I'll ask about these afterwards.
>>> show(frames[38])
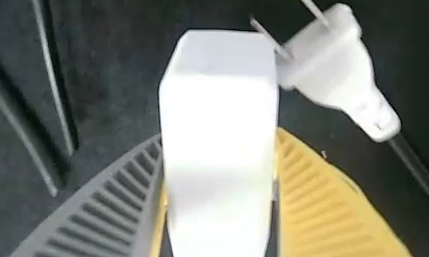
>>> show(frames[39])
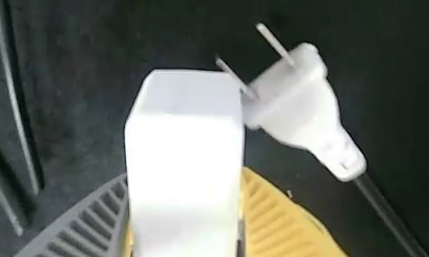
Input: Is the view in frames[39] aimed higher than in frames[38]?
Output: yes
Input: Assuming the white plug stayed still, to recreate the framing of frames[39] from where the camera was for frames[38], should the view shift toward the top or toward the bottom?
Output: toward the top
